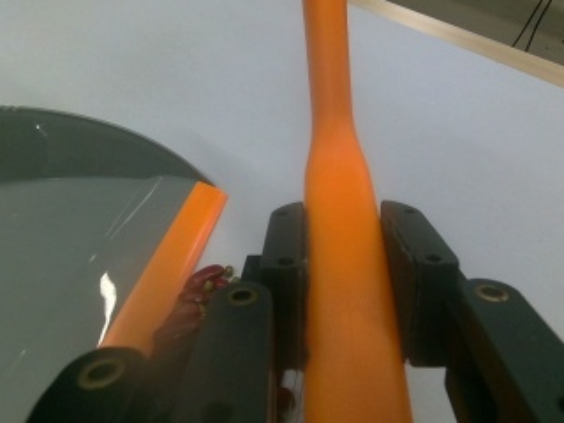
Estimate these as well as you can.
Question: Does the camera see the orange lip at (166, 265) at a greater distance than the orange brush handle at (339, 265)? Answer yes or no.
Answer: Yes

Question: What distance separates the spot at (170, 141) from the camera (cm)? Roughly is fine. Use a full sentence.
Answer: The spot at (170, 141) lies at roughly 23 centimeters from the camera.

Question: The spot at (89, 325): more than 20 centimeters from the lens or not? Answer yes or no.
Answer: No

